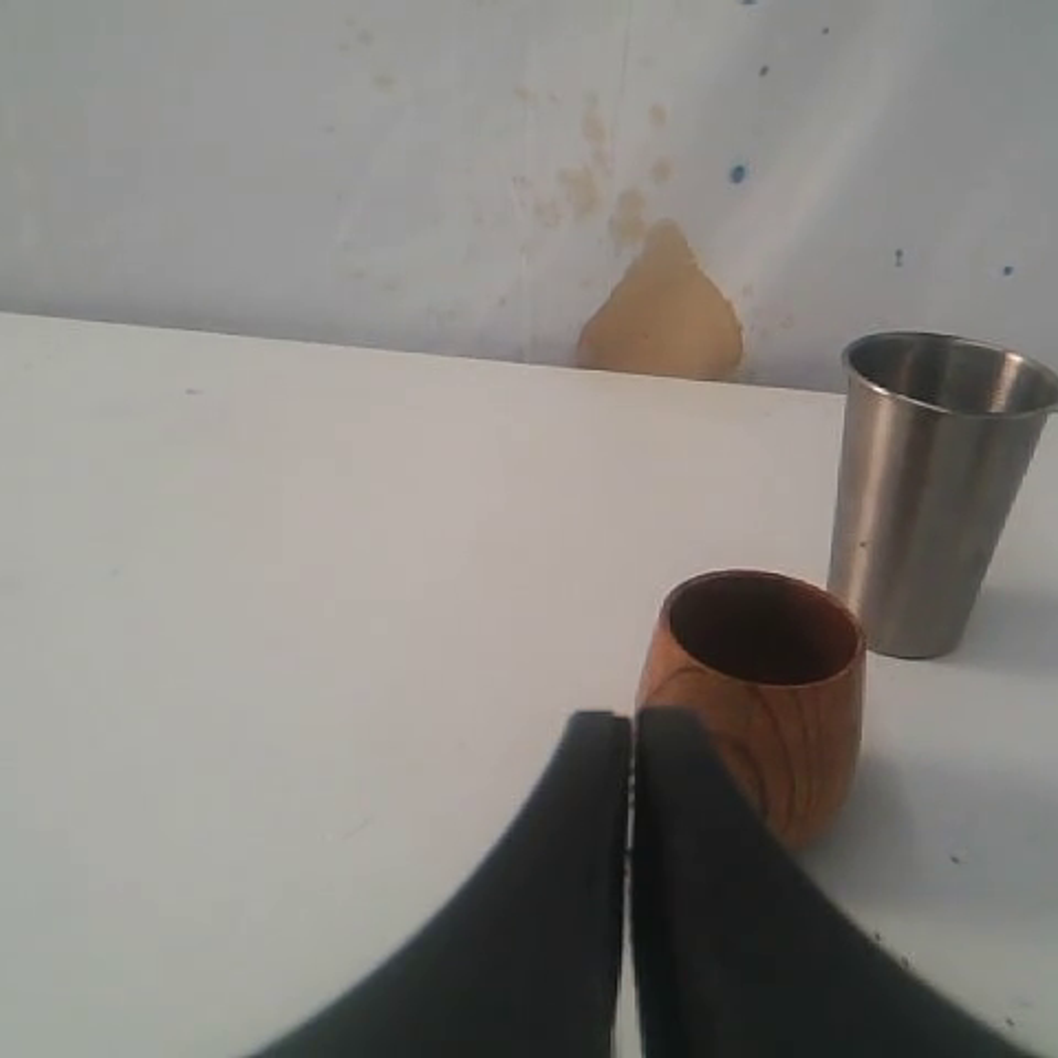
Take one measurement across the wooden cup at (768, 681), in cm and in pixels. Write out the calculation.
Physical size ~ 7.9 cm
Edge pixels: (676, 592), (855, 765)
Size in the image = sqrt((855 - 676)**2 + (765 - 592)**2) = 249 px
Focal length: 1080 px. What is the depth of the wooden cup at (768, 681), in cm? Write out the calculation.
Distance from the camera = focal length * physical size / size in the image = 1080 * 7.9 / 249 = 34.3 cm
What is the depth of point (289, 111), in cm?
68.3
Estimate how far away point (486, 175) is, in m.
0.701
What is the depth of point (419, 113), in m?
0.682
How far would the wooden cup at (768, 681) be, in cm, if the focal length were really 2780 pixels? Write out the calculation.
Distance from the camera = focal length * physical size / size in the image = 2780 * 7.9 / 249 = 88.2 cm
